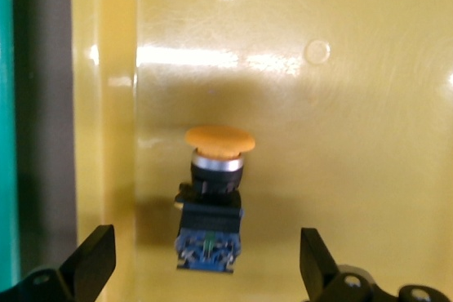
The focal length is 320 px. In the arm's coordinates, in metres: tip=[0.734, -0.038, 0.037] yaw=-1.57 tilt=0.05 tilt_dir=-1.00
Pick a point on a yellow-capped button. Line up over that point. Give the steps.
Yellow-capped button: pixel (219, 143)
Spot straight below the gripper: (210, 227)
Offset right in the image ≈ 0.005 m
Offset up in the image ≈ 0.047 m
Image right, in the arm's axes = (cos(yaw), sin(yaw)) = (cos(-1.57), sin(-1.57)) = (0.001, -1.000)
Image up, in the arm's axes = (-sin(yaw), cos(yaw)) = (1.000, 0.001)
Move = offset right · image right + offset up · image up = 0.005 · (0.001, -1.000) + 0.047 · (1.000, 0.001) = (0.047, -0.005) m
New position = tip + move = (0.734, -0.038) + (0.047, -0.005) = (0.781, -0.043) m
Length of the move = √(0.047² + (-0.005)²) = 0.047 m
Lined up before moving (within 0.02 m)? 0.047 ≥ 0.02, so no
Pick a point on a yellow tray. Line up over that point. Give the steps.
Yellow tray: pixel (333, 41)
Spot straight below the gripper: (210, 227)
Offset right in the image ≈ 0.075 m
Offset up in the image ≈ 0.104 m
Image right, in the arm's axes = (cos(yaw), sin(yaw)) = (cos(-1.57), sin(-1.57)) = (0.001, -1.000)
Image up, in the arm's axes = (-sin(yaw), cos(yaw)) = (1.000, 0.001)
Move = offset right · image right + offset up · image up = 0.075 · (0.001, -1.000) + 0.104 · (1.000, 0.001) = (0.104, -0.075) m
New position = tip + move = (0.734, -0.038) + (0.104, -0.075) = (0.838, -0.113) m
Length of the move = √(0.104² + (-0.075)²) = 0.128 m
Lined up before moving (within 0.02 m)? 0.128 ≥ 0.02, so no
